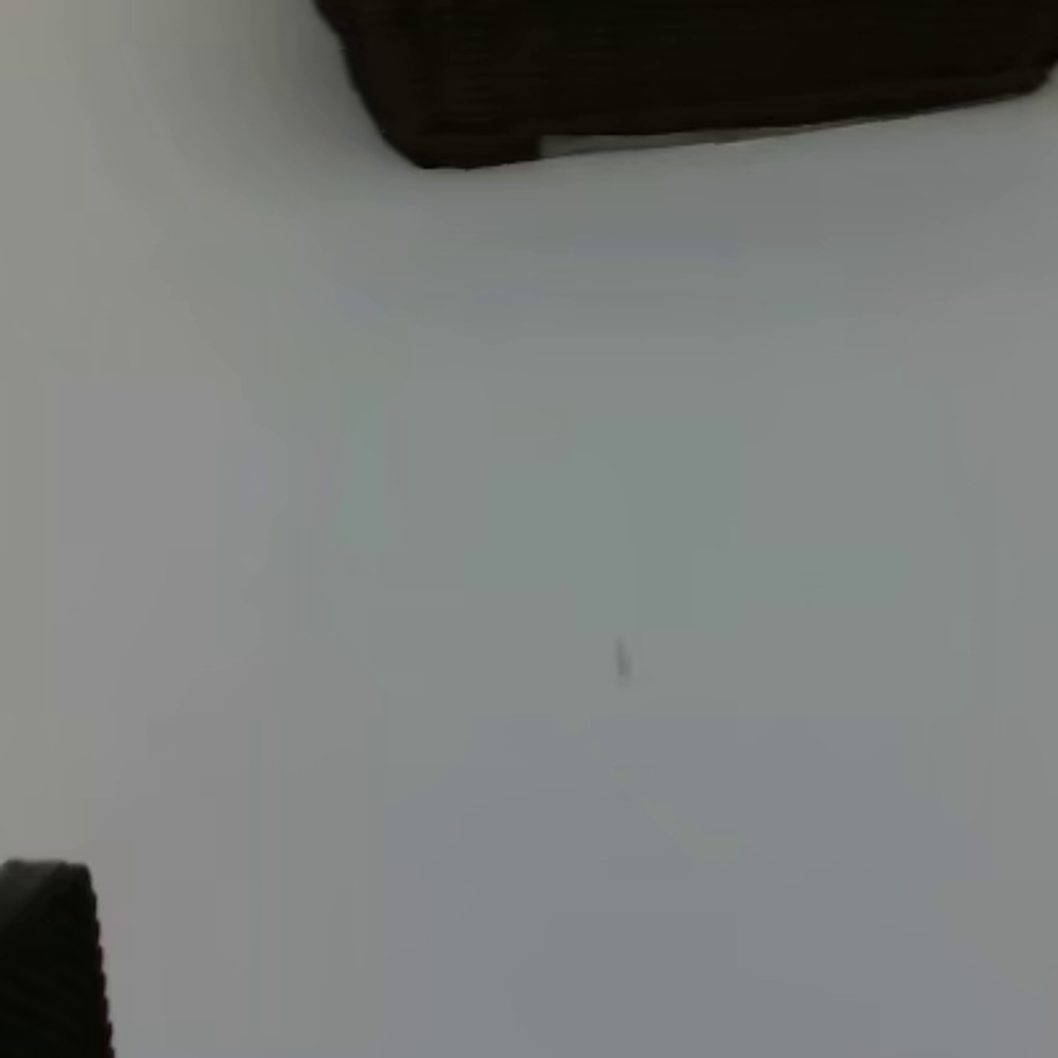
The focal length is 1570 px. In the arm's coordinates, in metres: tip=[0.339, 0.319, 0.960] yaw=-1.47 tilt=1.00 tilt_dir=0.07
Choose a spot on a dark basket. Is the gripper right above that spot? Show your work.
Dark basket: pixel (705, 40)
Going straight down, the gripper lands: below the picture
Gap right in the picture ≈ 0.055 m
Gap up in the picture ≈ 0.355 m
Picture right, in the arm's axes = (cos(yaw), sin(yaw)) = (cos(-1.47), sin(-1.47)) = (0.101, -0.995)
Picture up, in the arm's axes = (-sin(yaw), cos(yaw)) = (0.995, 0.101)
Move = gap right × picture right + gap up × picture up = 0.055 × (0.101, -0.995) + 0.355 × (0.995, 0.101) = (0.359, -0.019) m
New position = tip + move = (0.339, 0.319) + (0.359, -0.019) = (0.698, 0.300) m
Distance to move = √(0.359² + (-0.019)²) = 0.360 m
Lined up (within 0.02 m)? 0.360 ≥ 0.02, so no
